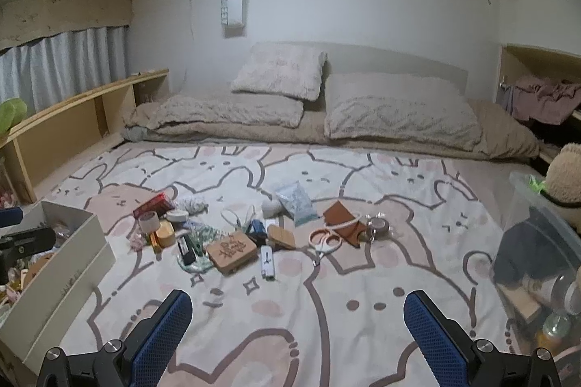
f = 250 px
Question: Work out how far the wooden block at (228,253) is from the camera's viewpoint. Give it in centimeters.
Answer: Approx. 41.6 centimeters

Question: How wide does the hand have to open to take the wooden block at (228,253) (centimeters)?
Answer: Approx. 7.6 centimeters

